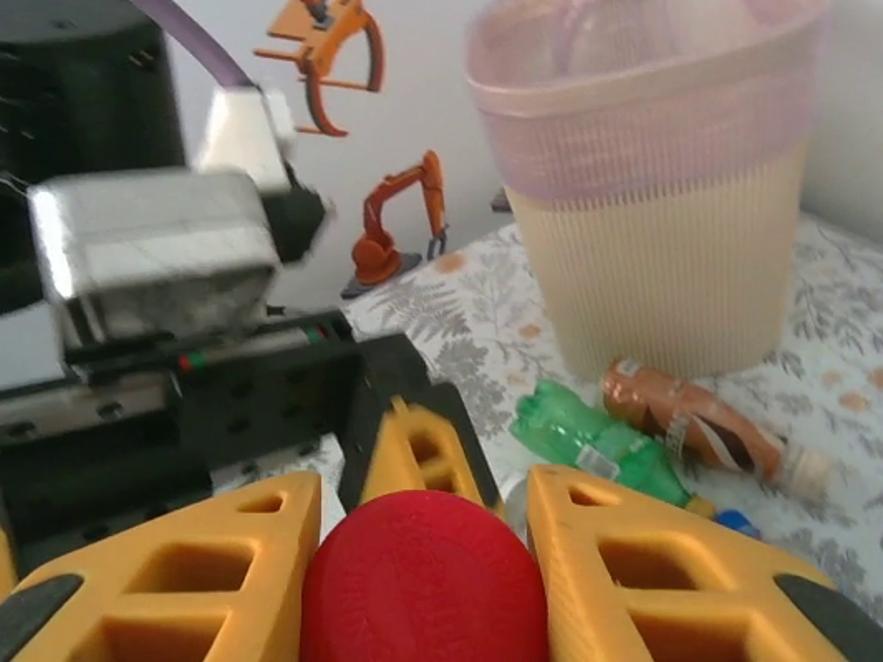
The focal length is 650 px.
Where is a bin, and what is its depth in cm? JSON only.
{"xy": [645, 90], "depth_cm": 40.4}
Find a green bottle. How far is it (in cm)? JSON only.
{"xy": [572, 434], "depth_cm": 49.6}
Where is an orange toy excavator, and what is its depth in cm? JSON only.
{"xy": [376, 257], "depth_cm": 89.6}
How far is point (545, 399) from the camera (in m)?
0.525
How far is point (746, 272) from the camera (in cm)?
50.2
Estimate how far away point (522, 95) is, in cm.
42.7
